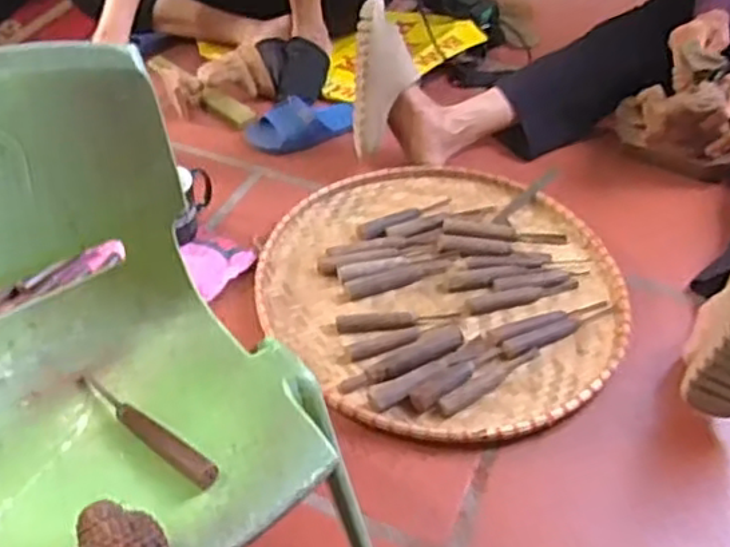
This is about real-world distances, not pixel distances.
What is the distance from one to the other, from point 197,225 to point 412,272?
1.063 ft

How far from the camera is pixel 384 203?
1.219 m

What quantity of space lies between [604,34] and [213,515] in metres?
1.010

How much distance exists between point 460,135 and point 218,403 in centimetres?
73.9

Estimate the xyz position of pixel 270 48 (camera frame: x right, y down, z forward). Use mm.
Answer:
(-165, -394, 1397)

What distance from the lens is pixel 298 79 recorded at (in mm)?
1448

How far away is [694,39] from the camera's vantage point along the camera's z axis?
112.3 centimetres

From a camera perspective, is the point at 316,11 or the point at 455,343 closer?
the point at 455,343

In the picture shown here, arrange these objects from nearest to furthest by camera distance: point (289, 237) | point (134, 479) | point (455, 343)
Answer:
point (134, 479), point (455, 343), point (289, 237)

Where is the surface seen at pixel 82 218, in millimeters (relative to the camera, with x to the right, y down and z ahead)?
(-237, -46, 669)

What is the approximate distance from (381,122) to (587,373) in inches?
18.76

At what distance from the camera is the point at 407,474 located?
0.910 meters

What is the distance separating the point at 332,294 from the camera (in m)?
1.086

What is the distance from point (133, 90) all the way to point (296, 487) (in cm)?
33.3

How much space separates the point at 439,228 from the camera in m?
1.165

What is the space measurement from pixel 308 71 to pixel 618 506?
93.0 centimetres

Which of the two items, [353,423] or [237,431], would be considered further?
[353,423]

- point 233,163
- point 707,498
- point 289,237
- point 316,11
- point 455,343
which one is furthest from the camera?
point 316,11

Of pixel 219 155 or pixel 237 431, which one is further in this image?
pixel 219 155

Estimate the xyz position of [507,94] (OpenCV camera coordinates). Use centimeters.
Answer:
(23.9, -30.1, 133.7)

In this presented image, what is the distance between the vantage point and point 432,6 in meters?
1.529

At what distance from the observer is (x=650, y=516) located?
86.5cm

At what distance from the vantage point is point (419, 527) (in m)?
0.887
